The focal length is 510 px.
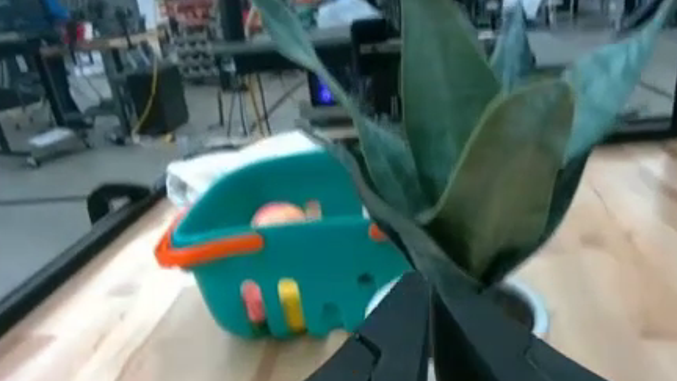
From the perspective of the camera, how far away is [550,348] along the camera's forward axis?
0.067 meters

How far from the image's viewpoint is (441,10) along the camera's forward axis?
0.177 meters

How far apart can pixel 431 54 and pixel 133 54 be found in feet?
15.228

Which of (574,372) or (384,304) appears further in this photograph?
(384,304)

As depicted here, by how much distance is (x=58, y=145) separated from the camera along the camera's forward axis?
413.9cm

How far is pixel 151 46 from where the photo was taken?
14.607ft

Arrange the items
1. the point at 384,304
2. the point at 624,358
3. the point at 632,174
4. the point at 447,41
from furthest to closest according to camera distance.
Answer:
the point at 632,174, the point at 624,358, the point at 447,41, the point at 384,304

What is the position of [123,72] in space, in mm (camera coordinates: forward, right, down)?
(4153, -1677, -917)

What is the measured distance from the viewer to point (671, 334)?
34.7cm

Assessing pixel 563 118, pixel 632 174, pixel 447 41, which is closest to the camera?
pixel 563 118

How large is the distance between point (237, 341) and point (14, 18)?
14.524ft

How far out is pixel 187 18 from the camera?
4692 mm

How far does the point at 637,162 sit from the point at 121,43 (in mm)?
4347

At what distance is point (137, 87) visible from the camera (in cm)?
414.3

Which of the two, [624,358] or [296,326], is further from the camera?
[296,326]

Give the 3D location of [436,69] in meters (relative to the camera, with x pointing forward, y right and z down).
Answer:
(0.183, 0.036, -0.044)

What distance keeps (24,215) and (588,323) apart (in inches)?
133.30

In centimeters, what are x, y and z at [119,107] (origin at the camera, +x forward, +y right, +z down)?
(418.2, -171.6, -65.2)

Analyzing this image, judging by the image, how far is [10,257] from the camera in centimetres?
261.9

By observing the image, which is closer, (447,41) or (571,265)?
(447,41)

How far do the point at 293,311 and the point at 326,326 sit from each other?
0.031 meters

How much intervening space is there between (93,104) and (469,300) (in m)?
4.849

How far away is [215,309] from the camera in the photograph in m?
0.391
